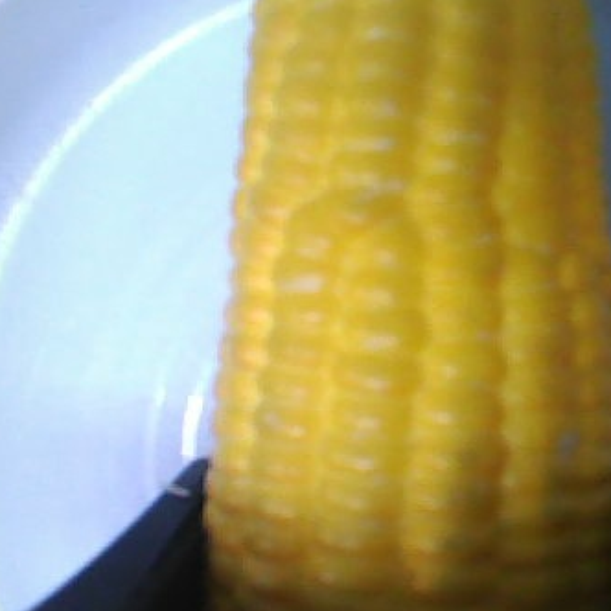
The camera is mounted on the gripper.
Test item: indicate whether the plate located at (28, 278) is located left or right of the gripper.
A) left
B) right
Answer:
A)
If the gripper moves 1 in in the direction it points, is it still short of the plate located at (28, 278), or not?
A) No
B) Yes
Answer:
B)
